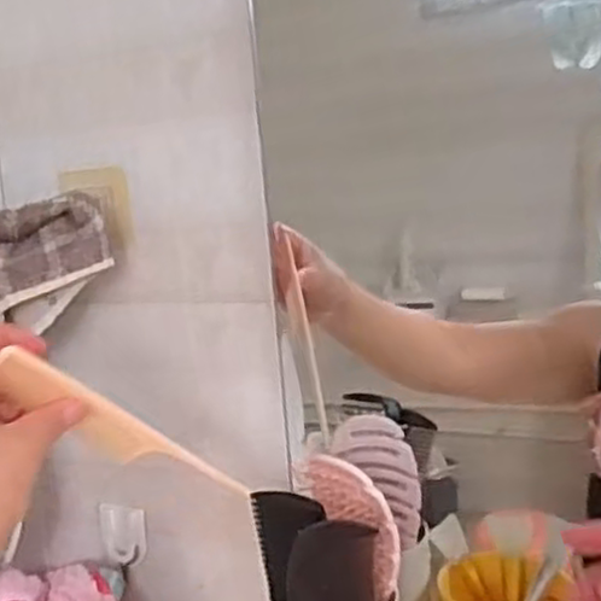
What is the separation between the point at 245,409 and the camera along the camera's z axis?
0.574 metres

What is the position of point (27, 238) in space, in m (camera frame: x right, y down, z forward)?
(-0.188, -0.043, 0.553)

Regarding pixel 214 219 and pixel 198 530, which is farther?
pixel 198 530

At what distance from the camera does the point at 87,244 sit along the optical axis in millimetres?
536

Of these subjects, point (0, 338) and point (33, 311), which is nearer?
point (0, 338)

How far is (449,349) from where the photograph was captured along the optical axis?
3.082 feet

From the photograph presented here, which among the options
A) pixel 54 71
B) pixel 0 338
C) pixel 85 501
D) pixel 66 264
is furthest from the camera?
pixel 85 501

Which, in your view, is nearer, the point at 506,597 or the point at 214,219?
the point at 214,219

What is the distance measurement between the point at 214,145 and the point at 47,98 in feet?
0.468

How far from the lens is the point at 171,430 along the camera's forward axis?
0.606 metres

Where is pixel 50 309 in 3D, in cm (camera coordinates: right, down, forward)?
(-17.3, 0.7, 55.9)

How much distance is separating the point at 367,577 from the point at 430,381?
47.4 centimetres

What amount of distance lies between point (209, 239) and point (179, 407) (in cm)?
12.8

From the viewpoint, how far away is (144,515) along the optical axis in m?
0.631

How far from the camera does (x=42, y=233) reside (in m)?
0.545

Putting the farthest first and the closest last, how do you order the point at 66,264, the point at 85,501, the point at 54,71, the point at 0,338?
the point at 85,501 > the point at 54,71 > the point at 66,264 > the point at 0,338

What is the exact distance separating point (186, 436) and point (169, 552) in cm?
10.3

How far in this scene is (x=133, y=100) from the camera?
56.3 centimetres

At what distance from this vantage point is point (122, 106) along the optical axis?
567 millimetres

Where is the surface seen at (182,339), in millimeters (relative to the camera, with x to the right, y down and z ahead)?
(-83, 28, 581)

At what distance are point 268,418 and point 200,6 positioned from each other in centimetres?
27.5

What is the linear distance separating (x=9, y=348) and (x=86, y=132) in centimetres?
23.8

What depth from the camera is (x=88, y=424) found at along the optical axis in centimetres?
42.3
